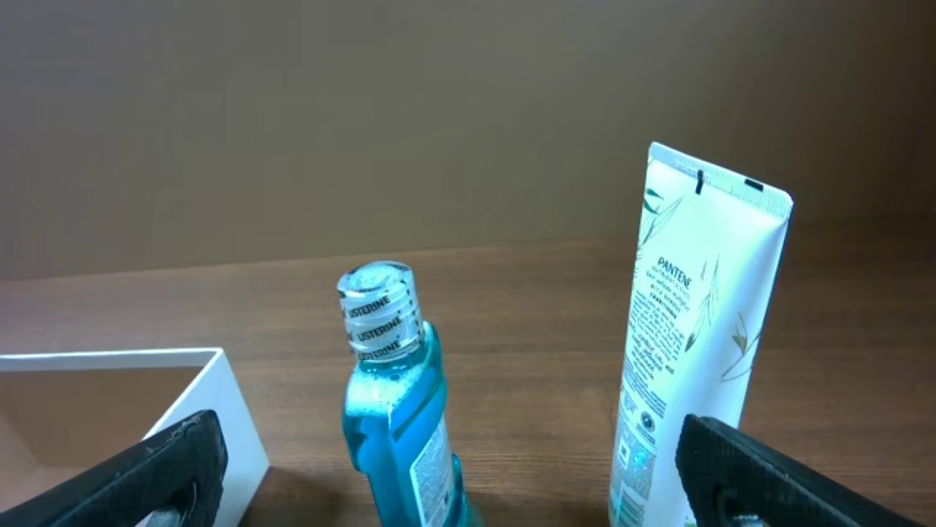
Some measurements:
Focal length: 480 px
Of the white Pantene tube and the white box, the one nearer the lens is the white Pantene tube.
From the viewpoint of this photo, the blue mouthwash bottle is 0.177 metres away.
